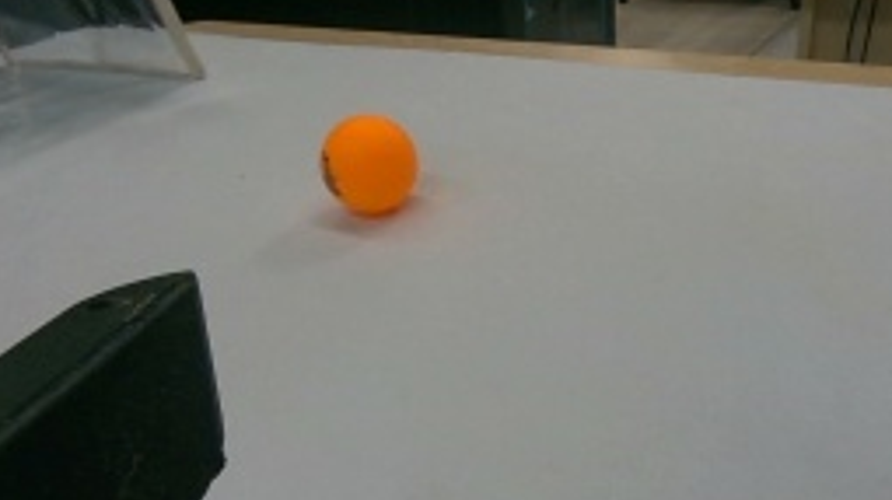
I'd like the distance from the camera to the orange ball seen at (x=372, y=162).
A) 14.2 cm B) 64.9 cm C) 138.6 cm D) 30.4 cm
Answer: D
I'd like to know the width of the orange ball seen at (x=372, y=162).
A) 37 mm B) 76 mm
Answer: A
